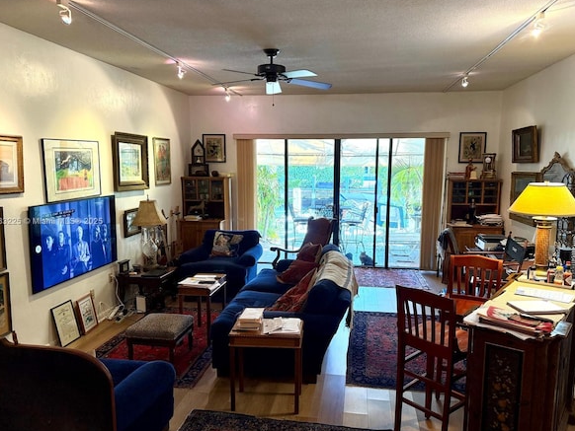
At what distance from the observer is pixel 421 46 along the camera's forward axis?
13.0ft

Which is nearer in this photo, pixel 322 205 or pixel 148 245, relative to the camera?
pixel 148 245

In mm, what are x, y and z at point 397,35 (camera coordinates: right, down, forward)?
(951, -1559, 3564)

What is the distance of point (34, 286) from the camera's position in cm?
372

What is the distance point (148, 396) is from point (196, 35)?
293 centimetres

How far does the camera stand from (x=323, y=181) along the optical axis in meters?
7.16

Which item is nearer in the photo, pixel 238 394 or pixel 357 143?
pixel 238 394

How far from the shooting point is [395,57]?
14.4ft

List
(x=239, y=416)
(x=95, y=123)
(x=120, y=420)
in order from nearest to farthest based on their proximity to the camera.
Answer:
(x=120, y=420) → (x=239, y=416) → (x=95, y=123)

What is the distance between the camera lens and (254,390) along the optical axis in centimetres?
334

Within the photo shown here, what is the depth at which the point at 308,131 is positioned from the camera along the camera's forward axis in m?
6.97

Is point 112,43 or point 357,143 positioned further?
point 357,143

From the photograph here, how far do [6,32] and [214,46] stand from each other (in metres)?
1.70

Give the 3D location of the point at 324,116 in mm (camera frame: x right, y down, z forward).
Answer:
(621, -1650, 6899)

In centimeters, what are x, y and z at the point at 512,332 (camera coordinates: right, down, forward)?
(113, 59, 205)

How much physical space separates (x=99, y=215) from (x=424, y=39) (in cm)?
383

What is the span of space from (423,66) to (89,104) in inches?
149

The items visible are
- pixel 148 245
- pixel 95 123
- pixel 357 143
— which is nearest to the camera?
pixel 95 123

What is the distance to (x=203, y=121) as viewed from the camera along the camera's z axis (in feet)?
23.6

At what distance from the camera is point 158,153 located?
19.9 ft

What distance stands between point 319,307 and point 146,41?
2902 millimetres

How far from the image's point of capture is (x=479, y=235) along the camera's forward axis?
5757mm

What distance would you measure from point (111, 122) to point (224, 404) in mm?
3487
